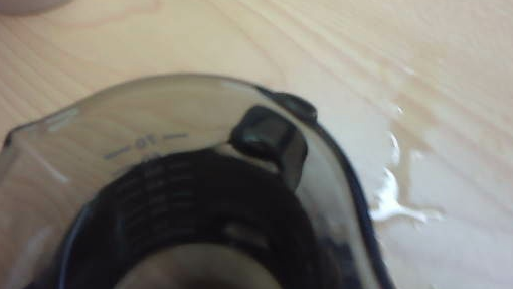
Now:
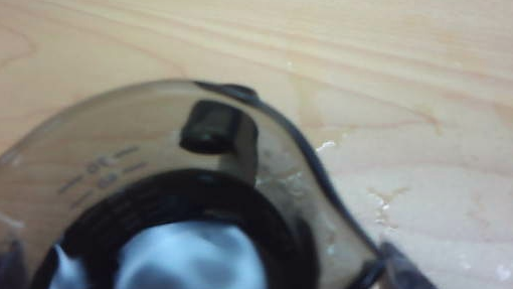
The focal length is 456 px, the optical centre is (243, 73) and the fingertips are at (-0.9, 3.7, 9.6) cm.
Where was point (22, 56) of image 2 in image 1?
[145, 11]
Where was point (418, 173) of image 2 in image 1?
out of view
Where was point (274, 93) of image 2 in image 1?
[367, 136]
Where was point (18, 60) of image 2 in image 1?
[141, 14]
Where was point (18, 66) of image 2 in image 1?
[139, 21]
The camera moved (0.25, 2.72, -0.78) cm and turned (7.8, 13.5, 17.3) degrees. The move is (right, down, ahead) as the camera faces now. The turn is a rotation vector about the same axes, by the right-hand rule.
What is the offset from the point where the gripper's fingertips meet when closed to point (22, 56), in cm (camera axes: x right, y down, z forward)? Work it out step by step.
In image 1: (145, 11)
Lens distortion: small
Without the rotation = (145, 11) rotated by (-7.8, -13.5, -17.3) degrees = (21, 122)
Disparity in y = 122 - 56 = 66 px
Pixels from centre = 122 - 73 = 49 px
Depth = (focal length * move down - pixels from centre * move ahead) / disparity = (456 * 2.72 - 49 * (-0.78)) / 66 = (1240.32 - (-38.22)) / 66 = 1278.54 / 66 = 19.4 cm
Right of the camera = (x - centre x) * depth / focal length = (22 - 243) * 19.4 / 456 = -9.4 cm
Down from the camera = (y - centre y) * depth / focal length = (56 - 73) * 19.4 / 456 = -0.7 cm
Offset = (right, down, depth) - fingertips = (-9.4, -0.7, 19.4) - (-0.9, 3.7, 9.6) = (-8.5, -4.4, 9.8) cm
Between the fingers? no
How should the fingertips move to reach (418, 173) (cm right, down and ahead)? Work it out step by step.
In image 1: out of view, so can't triangulate
Estimated depth ≈ 13.4 cm
Right of the camera = (x - centre x) * depth / focal length = (418 - 243) * 13.4 / 456 = 5.1 cm
Down from the camera = (y - centre y) * depth / focal length = (173 - 73) * 13.4 / 456 = 2.9 cm
Offset = (right, down, depth) - fingertips = (5.1, 2.9, 13.4) - (-0.9, 3.7, 9.6) = (6.0, -0.8, 3.8) cm
Between the fingers? no
